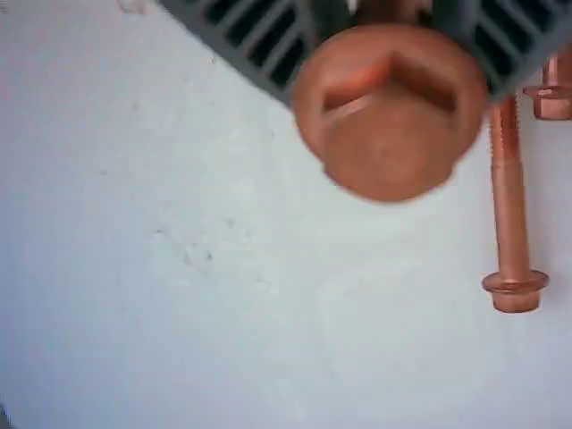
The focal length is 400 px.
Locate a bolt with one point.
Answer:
[390, 107]

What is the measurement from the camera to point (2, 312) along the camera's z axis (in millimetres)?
225
